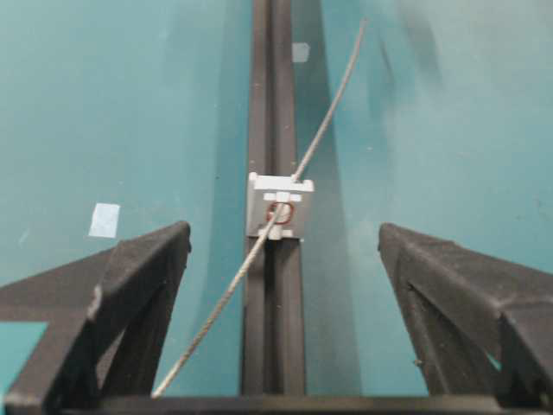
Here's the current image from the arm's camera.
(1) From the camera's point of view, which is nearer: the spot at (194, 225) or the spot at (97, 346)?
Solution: Out of the spot at (194, 225) and the spot at (97, 346), closest to the camera is the spot at (97, 346).
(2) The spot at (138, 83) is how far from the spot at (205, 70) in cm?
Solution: The vector from the spot at (205, 70) to the spot at (138, 83) has a length of 3.7 cm.
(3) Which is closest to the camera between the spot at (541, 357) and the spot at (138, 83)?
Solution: Looking at the spot at (541, 357) and the spot at (138, 83), the camera sits closer to the spot at (541, 357).
